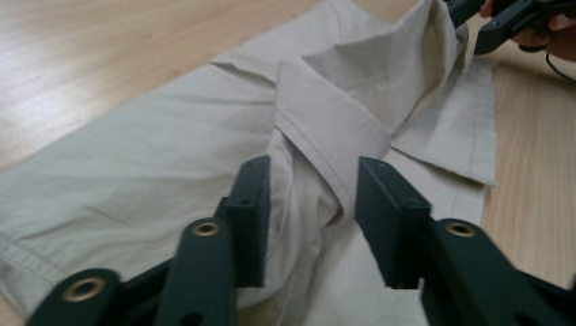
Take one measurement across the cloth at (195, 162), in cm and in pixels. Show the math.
Real size: about 28.7 cm
Endpoints: (23, 162), (493, 162)
Size in pixels = 493 - 23 = 470 px
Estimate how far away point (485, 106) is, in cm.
26.1
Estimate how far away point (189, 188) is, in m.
0.162
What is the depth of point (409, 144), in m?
0.210
